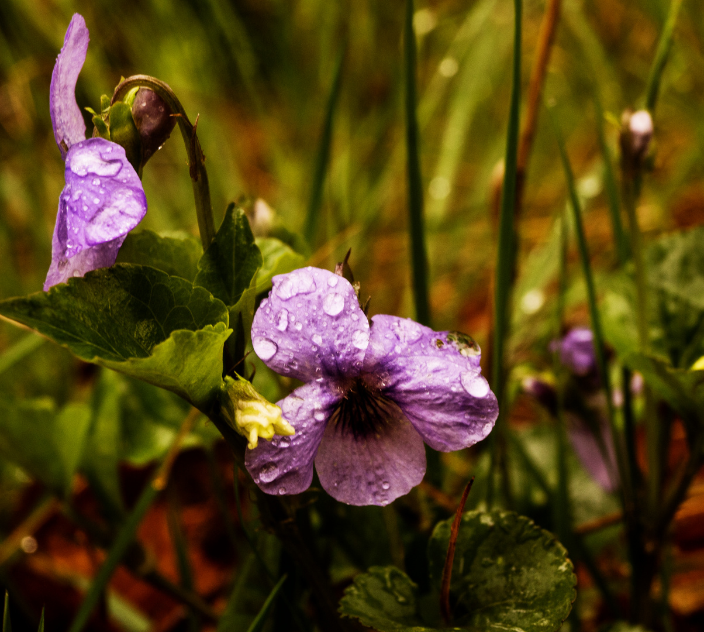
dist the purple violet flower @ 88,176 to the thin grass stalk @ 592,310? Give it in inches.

About 2.4 in.

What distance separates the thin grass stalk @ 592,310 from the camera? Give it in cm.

Around 11.7 cm.

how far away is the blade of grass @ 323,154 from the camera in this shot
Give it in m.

It's roughly 0.147 m from the lens.

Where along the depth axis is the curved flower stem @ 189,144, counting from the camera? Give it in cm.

I'd say 8.8 cm.

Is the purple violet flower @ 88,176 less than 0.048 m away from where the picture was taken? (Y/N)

N

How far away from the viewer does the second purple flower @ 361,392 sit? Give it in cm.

Depth: 9.0 cm.

